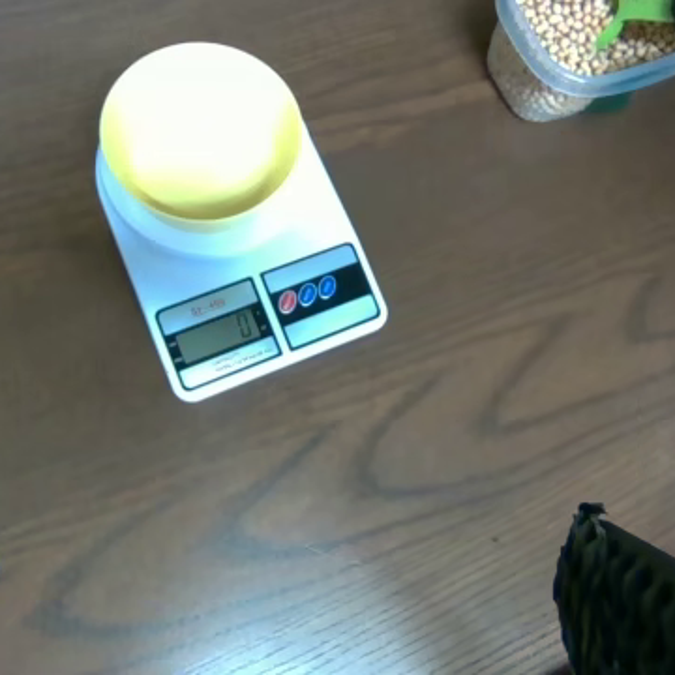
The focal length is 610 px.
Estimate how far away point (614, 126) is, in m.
0.49
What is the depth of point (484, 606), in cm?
38.3
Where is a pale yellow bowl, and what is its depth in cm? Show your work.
Position in the image: (197, 113)
Endpoints: (134, 64), (267, 197)
Apparent size = sqrt((267 - 134)^2 + (197 - 64)^2) = 188 px
Real size ≈ 11.1 cm
Depth = focal length * real size / apparent size = 610 * 11.1 / 188 = 36.0 cm
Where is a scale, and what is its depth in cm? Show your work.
Position in the image: (257, 291)
Endpoints: (132, 282), (340, 201)
Apparent size = sqrt((340 - 132)^2 + (282 - 201)^2) = 223 px
Real size ≈ 15.1 cm
Depth = focal length * real size / apparent size = 610 * 15.1 / 223 = 41.3 cm
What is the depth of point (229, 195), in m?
0.39
